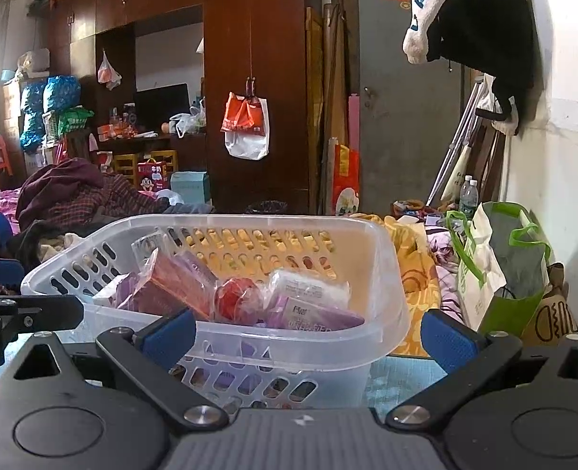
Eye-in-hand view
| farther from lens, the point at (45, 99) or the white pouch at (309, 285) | point at (45, 99) |
